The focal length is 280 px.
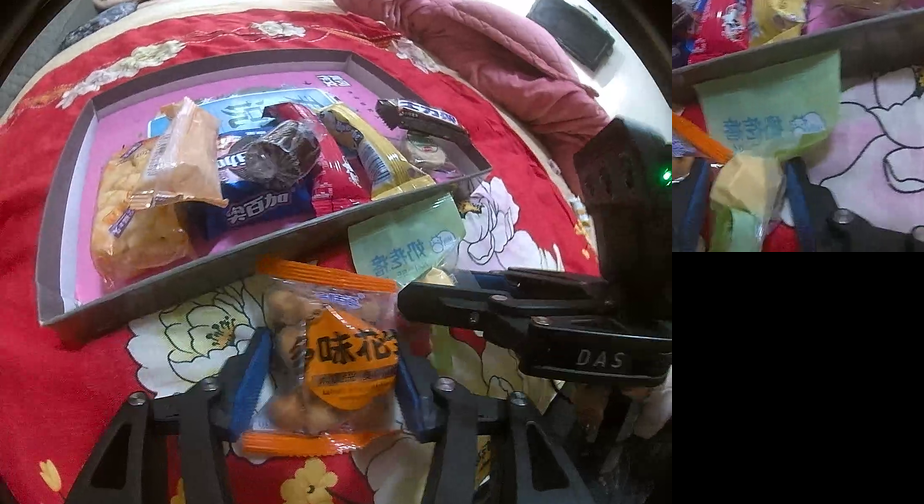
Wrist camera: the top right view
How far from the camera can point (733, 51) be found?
0.14m

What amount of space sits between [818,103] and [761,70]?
1.18 inches

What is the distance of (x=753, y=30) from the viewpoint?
12.4cm

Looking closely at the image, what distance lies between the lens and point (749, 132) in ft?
0.41

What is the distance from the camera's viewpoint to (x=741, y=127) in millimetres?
127

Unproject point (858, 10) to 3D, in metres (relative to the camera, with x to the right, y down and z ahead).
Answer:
(0.027, -0.048, 0.108)

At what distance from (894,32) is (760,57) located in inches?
2.10

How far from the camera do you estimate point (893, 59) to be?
106 mm

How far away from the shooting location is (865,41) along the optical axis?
9.7 centimetres

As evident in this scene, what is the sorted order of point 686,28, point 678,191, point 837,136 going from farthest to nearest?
point 686,28 → point 837,136 → point 678,191

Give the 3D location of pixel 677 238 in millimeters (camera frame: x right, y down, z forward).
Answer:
(-34, 35, 71)

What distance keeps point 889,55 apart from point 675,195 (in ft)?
0.32

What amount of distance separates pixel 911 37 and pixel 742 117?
81 mm

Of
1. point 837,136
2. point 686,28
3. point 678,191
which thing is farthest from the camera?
point 686,28

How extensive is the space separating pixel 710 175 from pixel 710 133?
3.1 cm

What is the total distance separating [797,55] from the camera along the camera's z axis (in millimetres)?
106

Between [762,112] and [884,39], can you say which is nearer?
[884,39]

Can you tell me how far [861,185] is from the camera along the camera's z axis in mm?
105

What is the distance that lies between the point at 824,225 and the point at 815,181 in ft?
0.10

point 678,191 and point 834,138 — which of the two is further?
point 834,138

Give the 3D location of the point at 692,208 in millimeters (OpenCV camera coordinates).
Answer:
(-35, 29, 85)

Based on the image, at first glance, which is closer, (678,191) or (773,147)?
(678,191)

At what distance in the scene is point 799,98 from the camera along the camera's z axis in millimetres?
110
